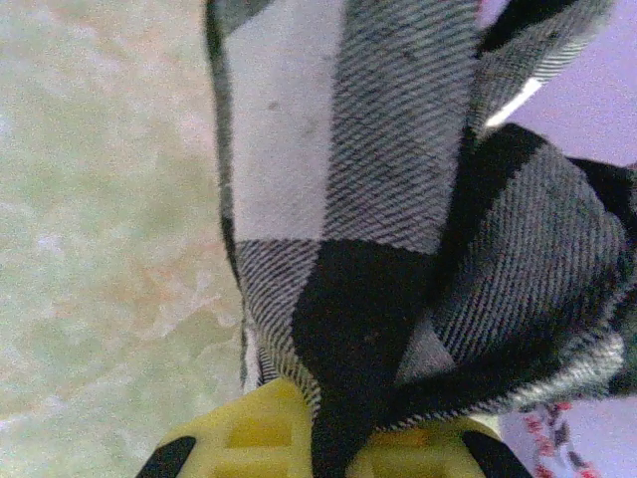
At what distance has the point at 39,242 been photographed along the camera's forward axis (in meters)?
0.226

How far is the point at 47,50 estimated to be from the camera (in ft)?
0.788

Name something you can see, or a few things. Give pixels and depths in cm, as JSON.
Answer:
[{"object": "checked shirt", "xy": [398, 198], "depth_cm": 5.2}]

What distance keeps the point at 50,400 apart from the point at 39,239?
9.3cm

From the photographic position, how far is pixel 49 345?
0.727 feet

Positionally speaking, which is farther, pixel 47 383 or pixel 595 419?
pixel 595 419

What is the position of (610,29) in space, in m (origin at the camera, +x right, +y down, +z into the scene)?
(0.263, -0.191, 0.350)

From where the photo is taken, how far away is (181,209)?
0.875 feet

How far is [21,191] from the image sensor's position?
8.84 inches

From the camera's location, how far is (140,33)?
26.8 centimetres

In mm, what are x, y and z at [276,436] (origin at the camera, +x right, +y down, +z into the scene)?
(-8, 36, 70)

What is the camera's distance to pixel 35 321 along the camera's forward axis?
22.0cm

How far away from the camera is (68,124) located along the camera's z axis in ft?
0.788

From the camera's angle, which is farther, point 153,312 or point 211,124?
point 211,124

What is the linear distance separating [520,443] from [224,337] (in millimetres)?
372

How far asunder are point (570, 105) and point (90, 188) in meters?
0.429

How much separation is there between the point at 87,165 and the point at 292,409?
0.236m

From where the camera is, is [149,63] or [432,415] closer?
[432,415]
